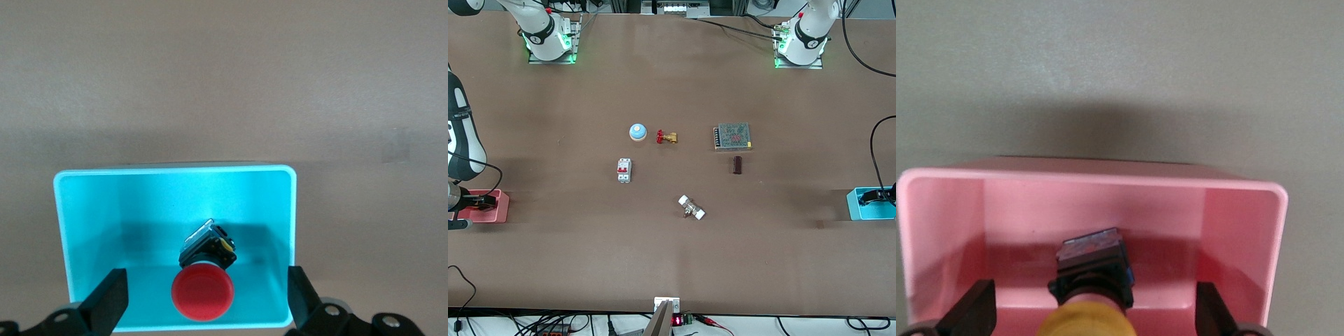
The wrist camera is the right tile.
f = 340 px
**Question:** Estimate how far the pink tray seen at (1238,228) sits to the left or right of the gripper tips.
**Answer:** Best guess: 6.8 cm to the right.

